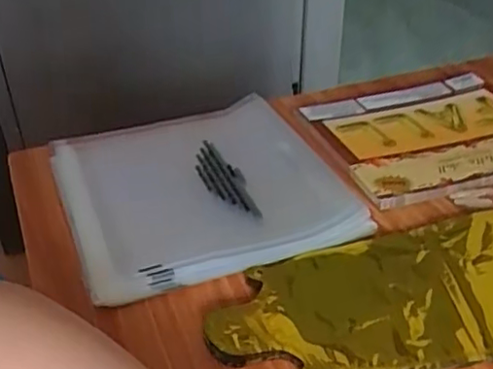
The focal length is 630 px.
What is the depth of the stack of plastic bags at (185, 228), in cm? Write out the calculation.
Edge pixels: (81, 272), (358, 196)
Actual size ~ 22.5 cm
Size in the image = sqrt((358 - 81)**2 + (272 - 196)**2) = 287 px
Distance from the camera = focal length * actual size / size in the image = 630 * 22.5 / 287 = 49.4 cm
